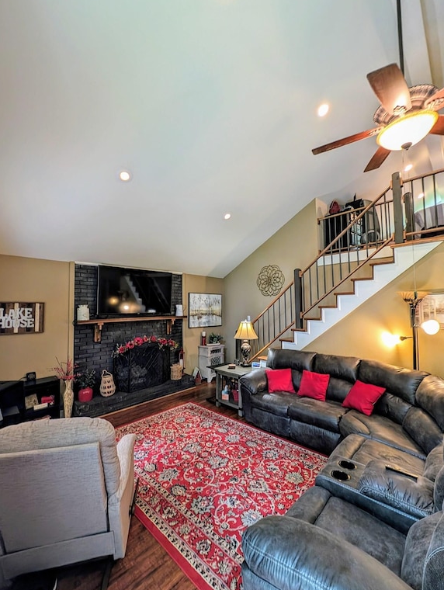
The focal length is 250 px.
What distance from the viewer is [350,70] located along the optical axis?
2.85 metres

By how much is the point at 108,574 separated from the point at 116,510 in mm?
410

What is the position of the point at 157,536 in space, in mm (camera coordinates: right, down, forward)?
(-476, 1792, 1865)

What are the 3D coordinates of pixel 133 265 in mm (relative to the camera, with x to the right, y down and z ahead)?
(-1659, -559, 4786)

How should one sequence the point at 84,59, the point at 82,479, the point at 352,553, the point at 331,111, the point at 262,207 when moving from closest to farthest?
1. the point at 352,553
2. the point at 82,479
3. the point at 84,59
4. the point at 331,111
5. the point at 262,207

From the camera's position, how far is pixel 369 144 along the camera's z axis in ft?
13.7

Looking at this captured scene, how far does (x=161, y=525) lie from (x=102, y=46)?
3807 mm

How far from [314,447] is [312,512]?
1595 millimetres

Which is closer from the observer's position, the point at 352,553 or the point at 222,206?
the point at 352,553

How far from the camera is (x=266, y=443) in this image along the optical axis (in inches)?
121

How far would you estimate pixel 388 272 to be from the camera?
3.54 metres

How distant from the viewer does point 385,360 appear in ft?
12.2

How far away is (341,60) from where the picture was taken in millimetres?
2716

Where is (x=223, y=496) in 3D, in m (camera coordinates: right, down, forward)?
(0.01, 1.77, 2.22)

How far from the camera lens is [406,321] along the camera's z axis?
11.6 feet

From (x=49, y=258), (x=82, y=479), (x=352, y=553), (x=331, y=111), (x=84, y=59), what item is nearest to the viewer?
(x=352, y=553)

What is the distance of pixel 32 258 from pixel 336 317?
4.65 metres

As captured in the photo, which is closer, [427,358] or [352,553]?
[352,553]

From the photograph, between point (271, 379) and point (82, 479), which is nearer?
point (82, 479)

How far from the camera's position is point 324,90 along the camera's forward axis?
297 cm

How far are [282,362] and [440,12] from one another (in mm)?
4279

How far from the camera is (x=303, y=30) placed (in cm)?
239

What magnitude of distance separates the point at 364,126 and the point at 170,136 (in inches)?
112
